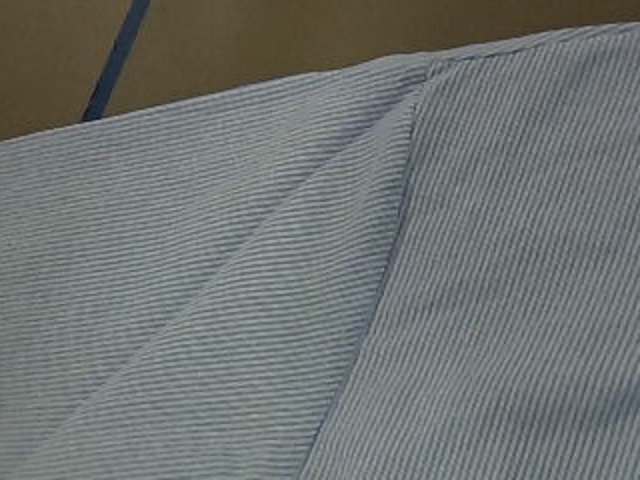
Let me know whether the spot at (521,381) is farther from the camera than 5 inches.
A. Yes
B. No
A. Yes
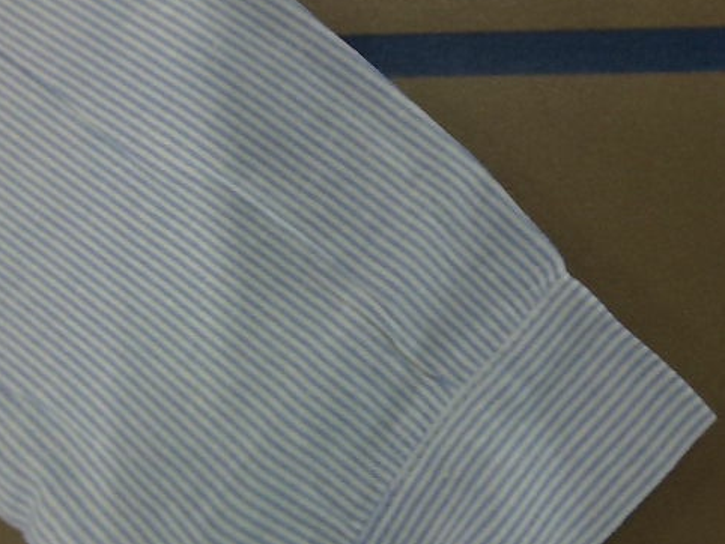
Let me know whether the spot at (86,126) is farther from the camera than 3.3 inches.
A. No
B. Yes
B. Yes
